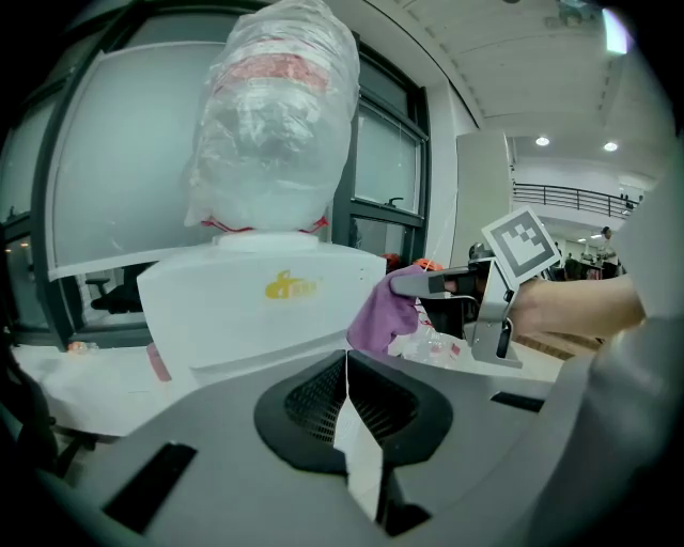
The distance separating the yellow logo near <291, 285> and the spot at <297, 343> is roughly 7.1 cm.
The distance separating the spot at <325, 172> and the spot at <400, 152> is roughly 130.9 cm.
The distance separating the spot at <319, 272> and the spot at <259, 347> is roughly 10.2 cm.
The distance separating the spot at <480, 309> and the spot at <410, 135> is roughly 160.9 cm.
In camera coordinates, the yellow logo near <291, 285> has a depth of 15.6 cm.
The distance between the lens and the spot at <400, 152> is 108.6 cm.
